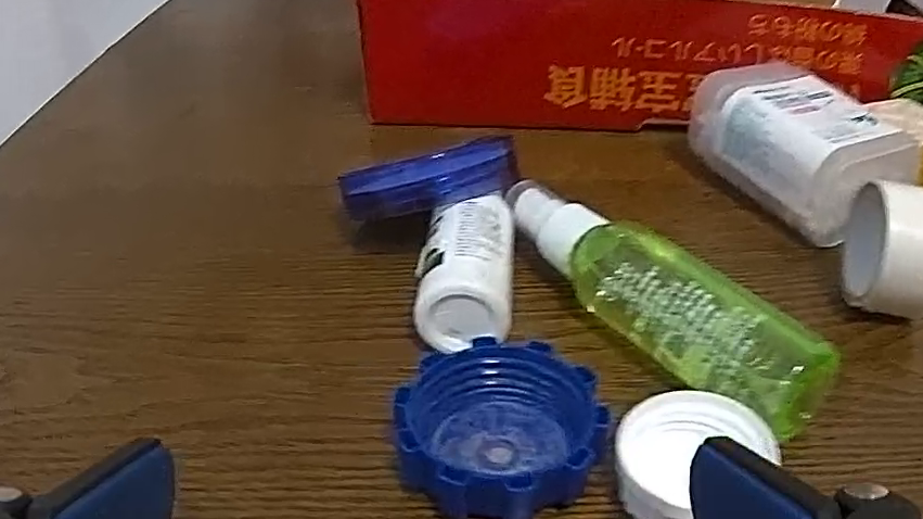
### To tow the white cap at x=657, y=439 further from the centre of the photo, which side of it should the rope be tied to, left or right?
Right

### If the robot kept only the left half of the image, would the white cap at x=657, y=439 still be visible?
No

